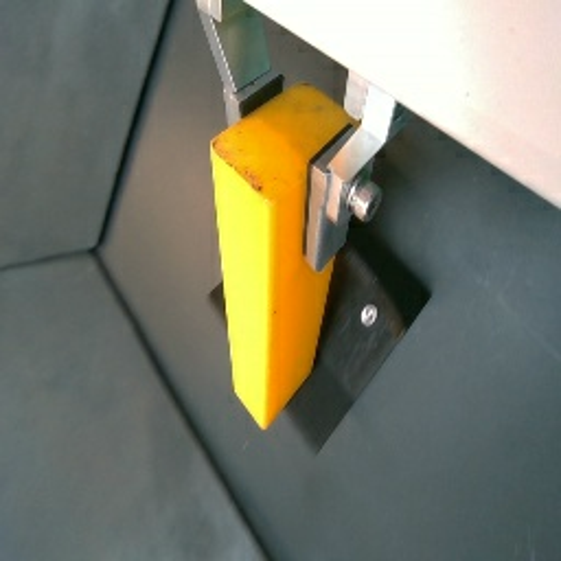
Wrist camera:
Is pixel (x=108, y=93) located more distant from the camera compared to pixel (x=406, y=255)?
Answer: yes
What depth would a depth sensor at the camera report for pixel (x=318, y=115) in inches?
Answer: Roughly 5 inches.
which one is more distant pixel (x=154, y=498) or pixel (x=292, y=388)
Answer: Pixel (x=154, y=498), by depth.
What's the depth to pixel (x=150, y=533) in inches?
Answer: About 12 inches from the camera.
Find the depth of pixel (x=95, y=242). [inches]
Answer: Its depth is about 16 inches.
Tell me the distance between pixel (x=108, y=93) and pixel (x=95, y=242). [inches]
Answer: About 5 inches.
